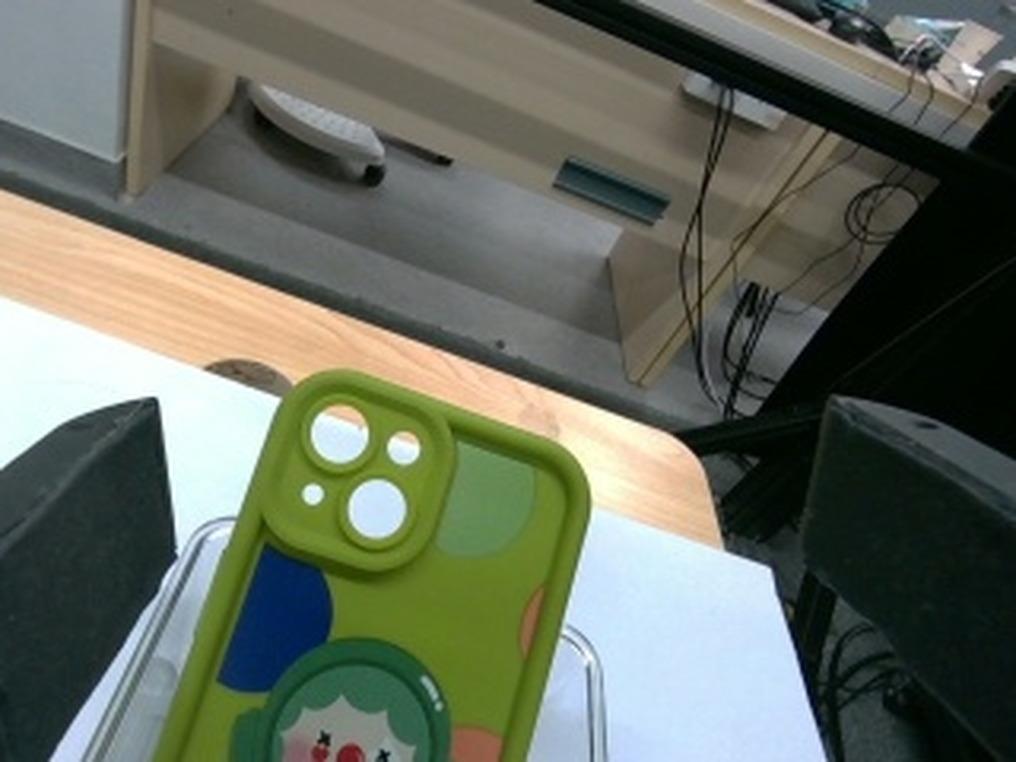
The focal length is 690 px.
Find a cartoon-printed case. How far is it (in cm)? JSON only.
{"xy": [392, 608], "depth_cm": 15.2}
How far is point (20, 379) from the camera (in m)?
0.256
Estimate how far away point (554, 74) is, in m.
1.170
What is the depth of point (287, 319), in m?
0.362
